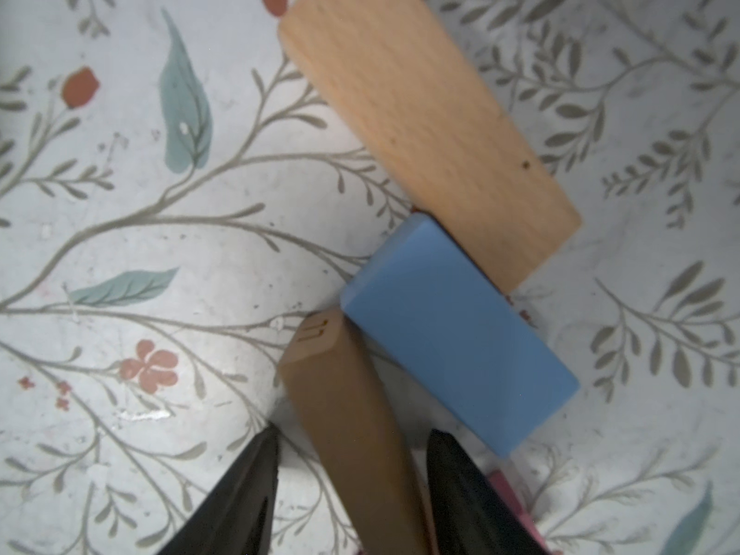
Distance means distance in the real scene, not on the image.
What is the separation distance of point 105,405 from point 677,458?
188 millimetres

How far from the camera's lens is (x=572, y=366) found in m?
0.10

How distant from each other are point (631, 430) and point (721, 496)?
4.8 cm

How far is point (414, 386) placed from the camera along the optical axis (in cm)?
9.8

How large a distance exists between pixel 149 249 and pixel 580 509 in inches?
6.36

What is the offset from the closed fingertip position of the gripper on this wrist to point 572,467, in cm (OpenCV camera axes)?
(7.3, 1.2, 1.5)

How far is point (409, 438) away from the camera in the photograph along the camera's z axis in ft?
0.33

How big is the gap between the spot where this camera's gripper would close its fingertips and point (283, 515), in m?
0.04

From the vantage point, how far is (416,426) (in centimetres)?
10.1

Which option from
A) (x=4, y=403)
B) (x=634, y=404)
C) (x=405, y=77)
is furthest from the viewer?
(x=634, y=404)

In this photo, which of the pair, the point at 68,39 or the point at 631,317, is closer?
the point at 68,39

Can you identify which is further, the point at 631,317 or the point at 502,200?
the point at 631,317

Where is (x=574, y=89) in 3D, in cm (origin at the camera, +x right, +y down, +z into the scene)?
(5.3, -4.5, 8.2)

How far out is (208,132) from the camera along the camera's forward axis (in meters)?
0.07

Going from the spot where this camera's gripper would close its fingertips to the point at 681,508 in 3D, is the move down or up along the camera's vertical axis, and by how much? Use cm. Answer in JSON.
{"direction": "down", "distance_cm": 2.9}

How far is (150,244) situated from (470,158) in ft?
0.27

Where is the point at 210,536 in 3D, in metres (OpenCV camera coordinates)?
(-0.030, 0.045, 0.057)

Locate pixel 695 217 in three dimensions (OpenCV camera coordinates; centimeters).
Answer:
(9.4, -1.6, 9.4)

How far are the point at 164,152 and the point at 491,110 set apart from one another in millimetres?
78

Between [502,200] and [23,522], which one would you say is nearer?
[502,200]

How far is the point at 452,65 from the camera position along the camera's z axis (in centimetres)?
6.5

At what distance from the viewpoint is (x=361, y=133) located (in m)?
0.07

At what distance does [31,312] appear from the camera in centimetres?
8.1

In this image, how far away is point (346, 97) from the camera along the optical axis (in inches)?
2.54

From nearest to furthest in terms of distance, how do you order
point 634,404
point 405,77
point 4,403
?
1. point 405,77
2. point 4,403
3. point 634,404

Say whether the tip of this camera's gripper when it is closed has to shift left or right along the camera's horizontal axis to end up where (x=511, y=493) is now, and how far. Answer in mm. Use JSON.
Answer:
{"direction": "right", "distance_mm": 51}

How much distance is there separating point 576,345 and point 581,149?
5.4 cm
